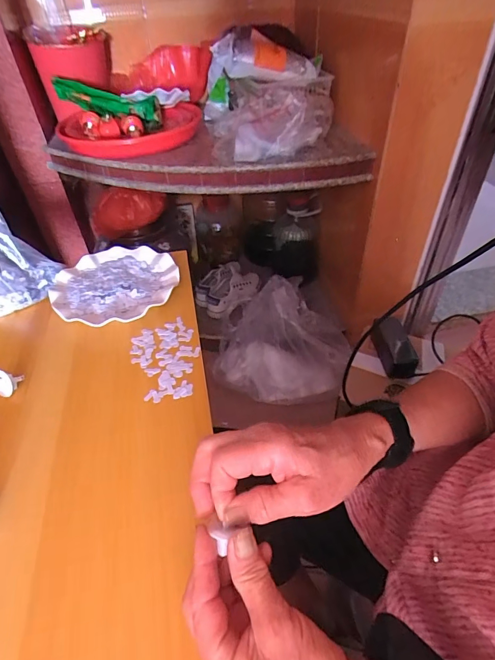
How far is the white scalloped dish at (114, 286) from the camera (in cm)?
57.3
